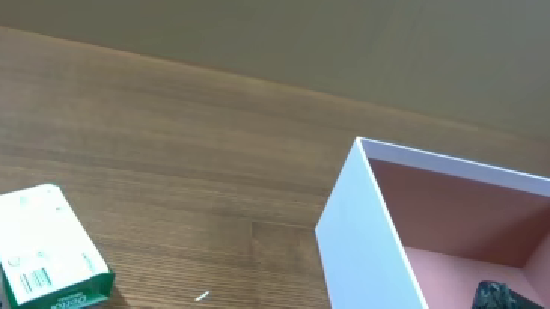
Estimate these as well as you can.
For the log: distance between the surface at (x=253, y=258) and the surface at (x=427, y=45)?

40.3 cm

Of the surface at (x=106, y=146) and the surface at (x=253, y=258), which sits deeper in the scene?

the surface at (x=106, y=146)

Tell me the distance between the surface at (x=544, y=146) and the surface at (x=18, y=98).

67.6 cm

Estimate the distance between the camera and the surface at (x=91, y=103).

46.7 cm

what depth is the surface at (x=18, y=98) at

43.8 cm

